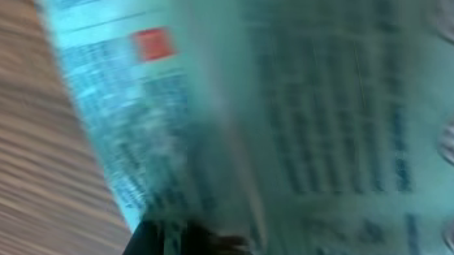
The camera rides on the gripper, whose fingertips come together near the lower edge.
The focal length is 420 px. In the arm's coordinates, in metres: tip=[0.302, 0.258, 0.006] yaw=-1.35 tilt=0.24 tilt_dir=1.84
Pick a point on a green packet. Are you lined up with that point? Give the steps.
Green packet: pixel (305, 3)
Where the gripper would land: (184, 238)
Error right in the picture ≈ 0.020 m
Error up in the picture ≈ 0.054 m
Picture right, in the arm's axes = (cos(yaw), sin(yaw)) = (cos(-1.35), sin(-1.35)) = (0.219, -0.976)
Picture up, in the arm's axes = (-sin(yaw), cos(yaw)) = (0.976, 0.219)
Move = error right · picture right + error up · picture up = 0.020 · (0.219, -0.976) + 0.054 · (0.976, 0.219) = (0.057, -0.008) m
New position = tip + move = (0.302, 0.258) + (0.057, -0.008) = (0.359, 0.250) m
Distance to move = √(0.057² + (-0.008)²) = 0.058 m
Lined up (within 0.02 m)? 0.058 ≥ 0.02, so no
